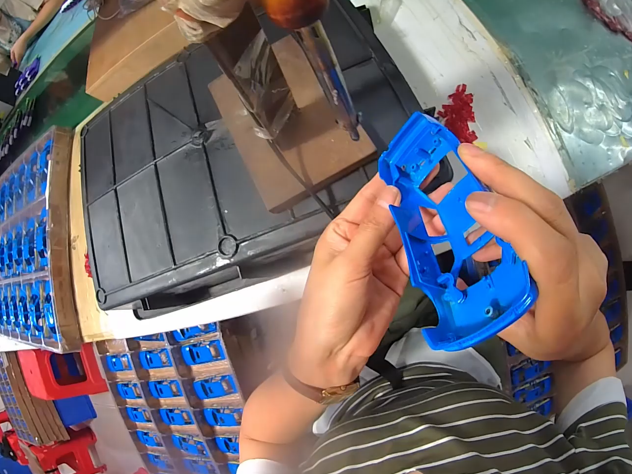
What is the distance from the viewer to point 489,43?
302 mm

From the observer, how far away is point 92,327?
417 millimetres

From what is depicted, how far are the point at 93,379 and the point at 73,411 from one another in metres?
0.53

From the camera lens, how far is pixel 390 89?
0.24 meters

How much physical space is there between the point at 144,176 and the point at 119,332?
0.29 metres

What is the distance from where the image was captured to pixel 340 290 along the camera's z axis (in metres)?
0.17

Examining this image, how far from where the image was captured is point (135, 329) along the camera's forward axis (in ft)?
1.31

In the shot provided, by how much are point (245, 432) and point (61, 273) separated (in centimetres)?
44.1

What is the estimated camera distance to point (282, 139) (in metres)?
0.24

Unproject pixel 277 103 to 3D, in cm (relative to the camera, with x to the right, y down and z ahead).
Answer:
(-2.6, -9.6, 20.2)

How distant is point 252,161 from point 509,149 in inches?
11.58

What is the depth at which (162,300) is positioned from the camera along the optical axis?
31.3 cm

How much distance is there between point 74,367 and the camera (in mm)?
1368

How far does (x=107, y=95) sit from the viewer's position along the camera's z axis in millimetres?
391

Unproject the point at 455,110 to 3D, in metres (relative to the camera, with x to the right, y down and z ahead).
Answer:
(0.170, -0.147, 0.311)

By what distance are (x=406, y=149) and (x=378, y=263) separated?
0.249 ft

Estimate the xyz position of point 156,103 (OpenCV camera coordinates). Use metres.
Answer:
(-0.187, -0.158, 0.297)
